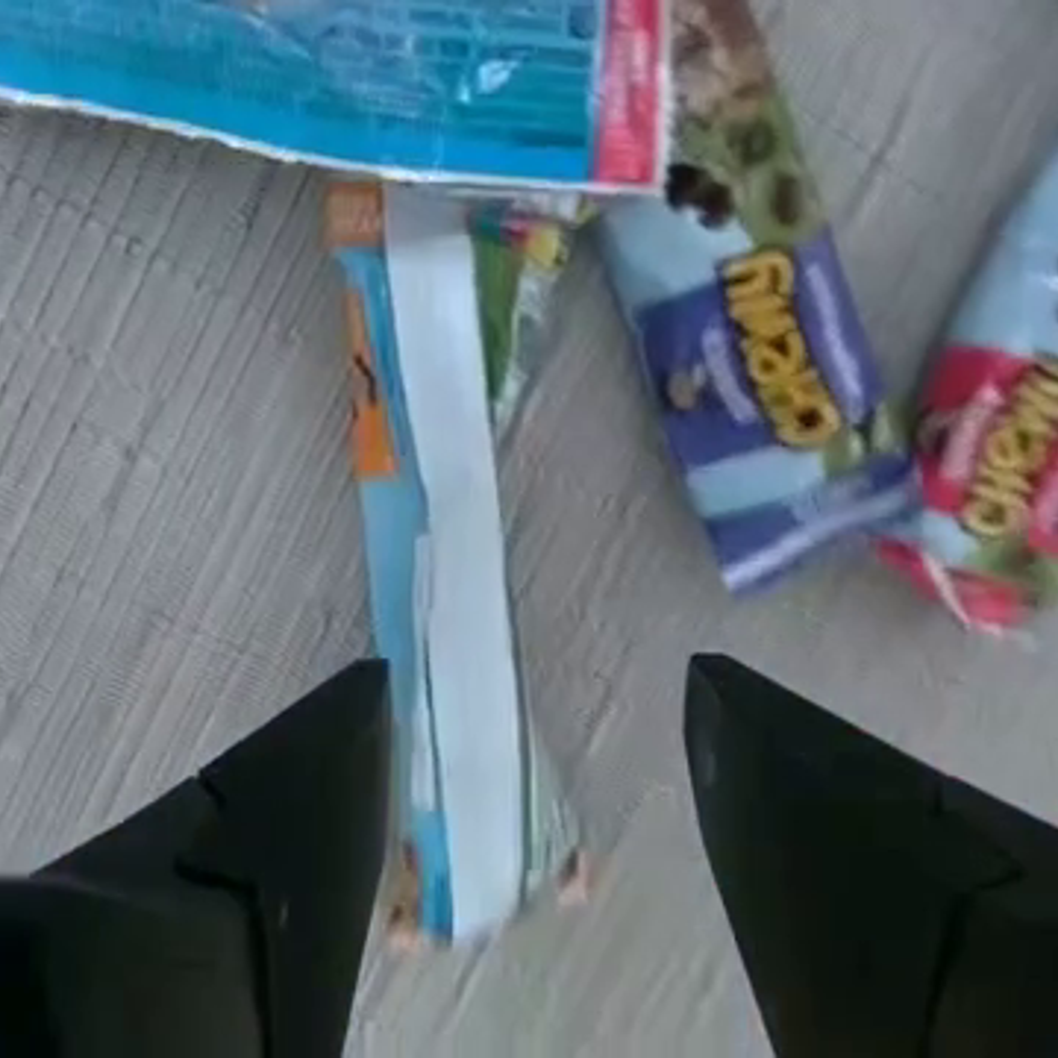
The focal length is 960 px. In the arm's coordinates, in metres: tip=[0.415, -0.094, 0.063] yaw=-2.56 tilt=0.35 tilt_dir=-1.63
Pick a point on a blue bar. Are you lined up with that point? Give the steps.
Blue bar: pixel (456, 589)
Where the gripper would land: (460, 634)
Error right in the picture ≈ -0.001 m
Error up in the picture ≈ 0.008 m
Picture right, in the arm's axes = (cos(yaw), sin(yaw)) = (cos(-2.56), sin(-2.56)) = (-0.836, -0.549)
Picture up, in the arm's axes = (-sin(yaw), cos(yaw)) = (0.549, -0.836)
Move = error right × picture right + error up × picture up = -0.001 × (-0.836, -0.549) + 0.008 × (0.549, -0.836) = (0.005, -0.006) m
New position = tip + move = (0.415, -0.094) + (0.005, -0.006) = (0.420, -0.100) m
Distance to move = √(0.005² + (-0.006)²) = 0.008 m
Lined up (within 0.02 m)? 0.008 < 0.02, so yes
